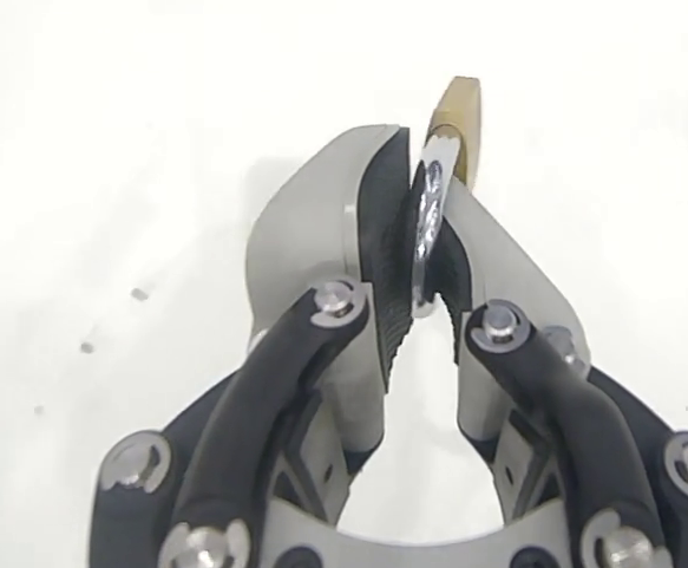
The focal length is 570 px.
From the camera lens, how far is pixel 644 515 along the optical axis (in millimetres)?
69

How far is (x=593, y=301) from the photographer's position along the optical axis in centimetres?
19.4

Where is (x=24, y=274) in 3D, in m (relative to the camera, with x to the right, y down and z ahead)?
(-0.103, -0.004, 0.197)

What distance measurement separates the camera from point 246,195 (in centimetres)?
19.1

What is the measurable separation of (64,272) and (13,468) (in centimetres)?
6.8

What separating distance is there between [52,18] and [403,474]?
0.629ft

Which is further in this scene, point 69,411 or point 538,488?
point 69,411

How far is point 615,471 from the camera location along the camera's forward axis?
0.07 m

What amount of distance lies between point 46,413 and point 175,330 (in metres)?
0.05

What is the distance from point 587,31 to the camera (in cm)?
17.6

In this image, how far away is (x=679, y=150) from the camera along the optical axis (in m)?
0.18

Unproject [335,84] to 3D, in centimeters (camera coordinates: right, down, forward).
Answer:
(-0.3, -6.6, 18.3)

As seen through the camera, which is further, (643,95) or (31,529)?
(31,529)

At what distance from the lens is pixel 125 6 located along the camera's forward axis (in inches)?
7.11

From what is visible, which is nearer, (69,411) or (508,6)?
(508,6)

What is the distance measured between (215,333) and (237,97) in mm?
78

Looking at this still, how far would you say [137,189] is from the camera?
19.1 cm
